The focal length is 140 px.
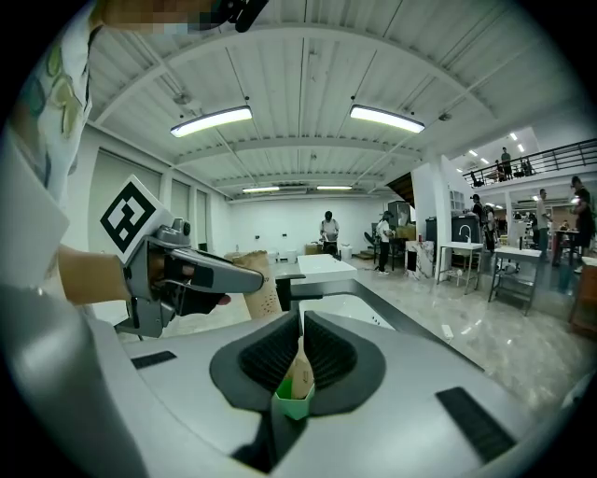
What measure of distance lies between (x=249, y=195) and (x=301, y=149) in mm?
2898

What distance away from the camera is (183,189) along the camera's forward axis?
323.4 centimetres

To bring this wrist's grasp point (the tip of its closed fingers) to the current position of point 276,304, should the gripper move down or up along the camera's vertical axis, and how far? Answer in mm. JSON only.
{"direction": "down", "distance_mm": 31}

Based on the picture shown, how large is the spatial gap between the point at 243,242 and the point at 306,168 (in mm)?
3496

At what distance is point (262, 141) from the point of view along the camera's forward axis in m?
2.49

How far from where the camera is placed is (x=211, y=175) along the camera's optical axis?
3690 mm

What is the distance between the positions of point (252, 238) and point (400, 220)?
17.645 feet

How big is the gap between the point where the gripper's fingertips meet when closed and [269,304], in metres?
0.08

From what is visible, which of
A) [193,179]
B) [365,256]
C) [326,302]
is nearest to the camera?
[326,302]

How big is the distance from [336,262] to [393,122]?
8.060 ft

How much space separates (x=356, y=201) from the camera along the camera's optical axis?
5.31m

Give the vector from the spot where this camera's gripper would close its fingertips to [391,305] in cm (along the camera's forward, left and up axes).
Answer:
(41.6, -40.1, -23.0)

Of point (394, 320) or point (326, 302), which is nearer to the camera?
point (394, 320)

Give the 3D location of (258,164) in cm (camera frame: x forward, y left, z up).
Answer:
(354.7, 116.2, 210.7)

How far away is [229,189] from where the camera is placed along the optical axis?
188.81 inches

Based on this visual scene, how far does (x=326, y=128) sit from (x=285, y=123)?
782 mm

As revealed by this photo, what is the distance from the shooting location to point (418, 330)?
1.128 ft

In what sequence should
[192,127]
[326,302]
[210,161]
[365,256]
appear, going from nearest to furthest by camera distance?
1. [326,302]
2. [192,127]
3. [210,161]
4. [365,256]

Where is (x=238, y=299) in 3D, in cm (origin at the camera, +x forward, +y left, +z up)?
(243.4, 118.2, -110.5)

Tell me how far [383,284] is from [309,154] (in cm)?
351.8

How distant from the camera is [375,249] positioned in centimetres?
447.1

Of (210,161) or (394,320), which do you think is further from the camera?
(210,161)

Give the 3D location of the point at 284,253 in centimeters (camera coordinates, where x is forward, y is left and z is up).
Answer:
(533.6, 64.1, -48.3)

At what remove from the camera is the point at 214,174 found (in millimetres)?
3673

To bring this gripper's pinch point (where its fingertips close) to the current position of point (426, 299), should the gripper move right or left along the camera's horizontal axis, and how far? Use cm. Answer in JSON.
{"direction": "right", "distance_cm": 208.9}

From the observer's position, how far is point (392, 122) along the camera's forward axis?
4.990 feet

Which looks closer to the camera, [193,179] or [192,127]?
[192,127]
